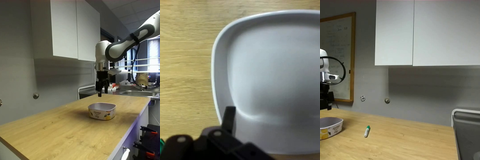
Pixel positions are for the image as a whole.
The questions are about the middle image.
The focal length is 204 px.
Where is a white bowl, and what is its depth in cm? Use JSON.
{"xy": [288, 65], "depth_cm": 28.9}
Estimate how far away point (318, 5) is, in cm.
25.7
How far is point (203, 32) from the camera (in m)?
0.28
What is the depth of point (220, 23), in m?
0.28
